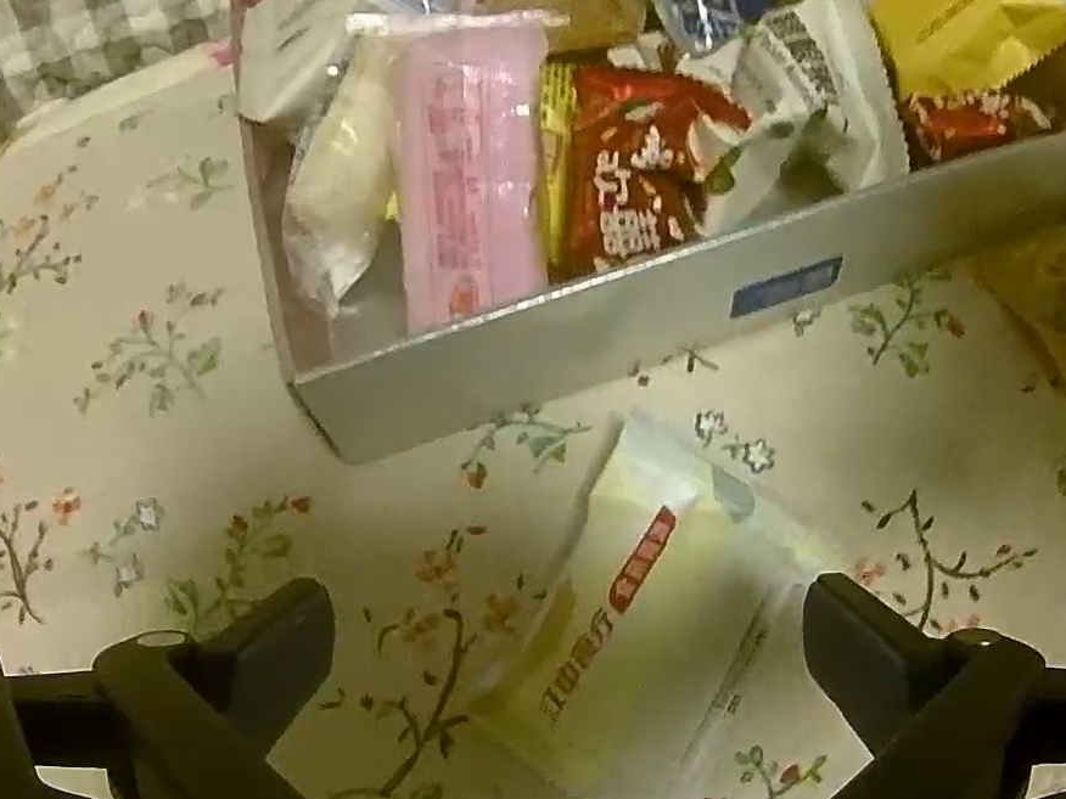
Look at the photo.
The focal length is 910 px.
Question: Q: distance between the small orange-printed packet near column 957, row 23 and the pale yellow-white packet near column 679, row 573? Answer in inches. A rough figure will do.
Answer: About 7 in, straight-line.

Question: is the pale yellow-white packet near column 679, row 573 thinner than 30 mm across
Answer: no

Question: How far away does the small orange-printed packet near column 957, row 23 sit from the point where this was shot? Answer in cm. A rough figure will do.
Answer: Maybe 25 cm.

